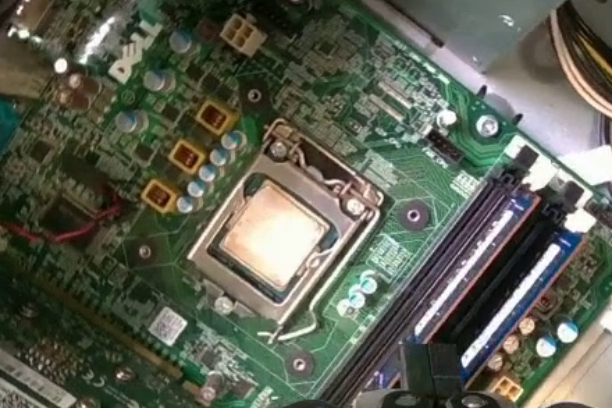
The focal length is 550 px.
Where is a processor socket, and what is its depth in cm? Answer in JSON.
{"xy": [298, 213], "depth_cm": 20.7}
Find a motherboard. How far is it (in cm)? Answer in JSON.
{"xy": [242, 197], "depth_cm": 20.7}
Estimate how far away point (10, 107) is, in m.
0.205
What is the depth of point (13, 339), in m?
0.178
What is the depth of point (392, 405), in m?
0.119
